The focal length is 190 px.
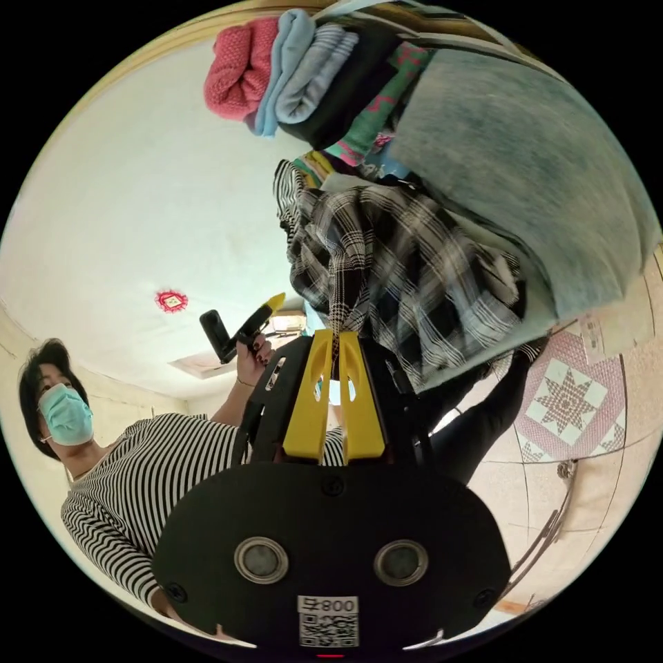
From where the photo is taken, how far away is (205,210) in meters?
0.525

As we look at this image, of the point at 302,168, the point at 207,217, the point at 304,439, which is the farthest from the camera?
the point at 207,217

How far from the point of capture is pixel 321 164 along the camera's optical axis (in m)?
0.320

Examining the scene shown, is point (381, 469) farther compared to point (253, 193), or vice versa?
point (253, 193)

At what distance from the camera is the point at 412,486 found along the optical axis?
0.043m

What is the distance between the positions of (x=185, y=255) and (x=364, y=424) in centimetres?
95.3

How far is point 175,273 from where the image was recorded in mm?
697

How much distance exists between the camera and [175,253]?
24.07 inches

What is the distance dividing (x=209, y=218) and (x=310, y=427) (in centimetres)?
82.6

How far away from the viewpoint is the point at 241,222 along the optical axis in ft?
2.117

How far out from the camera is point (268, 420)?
6.7 centimetres

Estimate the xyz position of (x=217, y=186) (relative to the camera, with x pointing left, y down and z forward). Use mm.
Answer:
(390, -503, 466)

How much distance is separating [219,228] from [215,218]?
0.181 ft

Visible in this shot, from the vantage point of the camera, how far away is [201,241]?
0.632m

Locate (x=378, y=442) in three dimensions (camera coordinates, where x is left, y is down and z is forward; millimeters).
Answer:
(-16, 37, 62)

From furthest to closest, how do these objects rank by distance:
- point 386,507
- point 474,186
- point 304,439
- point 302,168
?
point 302,168 → point 474,186 → point 304,439 → point 386,507

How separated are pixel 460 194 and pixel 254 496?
23.7 centimetres

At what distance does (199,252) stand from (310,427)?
0.925 m

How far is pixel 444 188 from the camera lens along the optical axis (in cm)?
13.5

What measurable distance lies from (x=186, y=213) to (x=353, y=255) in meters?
0.758

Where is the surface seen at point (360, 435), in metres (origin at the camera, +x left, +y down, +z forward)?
(-0.010, 0.036, 0.064)

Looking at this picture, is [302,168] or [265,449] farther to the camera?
[302,168]

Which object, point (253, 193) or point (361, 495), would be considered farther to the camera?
point (253, 193)
